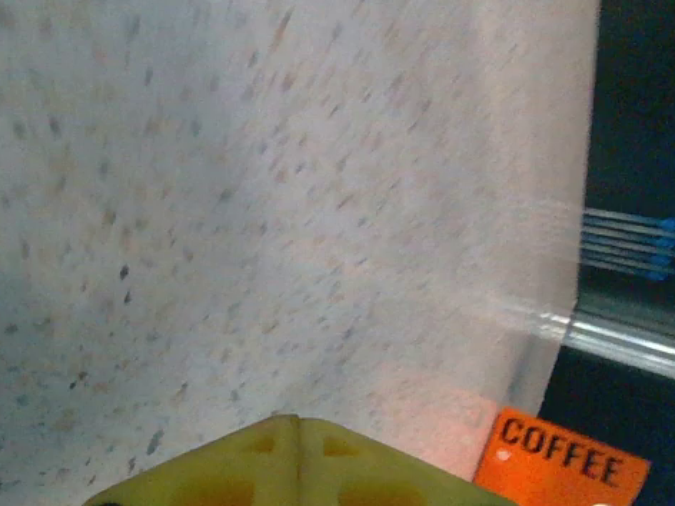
Question: Estimate the true distance between the spot at pixel column 331, row 335 and the orange coffee filter box at pixel column 562, row 472.
[1] 144 mm
[2] 225 mm
[3] 354 mm
[4] 556 mm
Answer: [3] 354 mm

Question: Is the gap between the camera and the spot at pixel column 133, row 422 smaller than 200 mm?
[1] Yes
[2] No
Answer: [1] Yes

Question: Can you tell how far the orange coffee filter box at pixel column 562, row 472 is from the camera?
[1] 448 mm
[2] 683 mm
Answer: [1] 448 mm

Question: Which one is farther, camera-wise: the spot at pixel column 295, row 453 or the spot at pixel column 189, row 32?
[1] the spot at pixel column 295, row 453
[2] the spot at pixel column 189, row 32
Answer: [2] the spot at pixel column 189, row 32

Question: Say whether the spot at pixel column 236, row 379 is located less than 300 mm from the camera that shot this.
[1] No
[2] Yes
Answer: [2] Yes

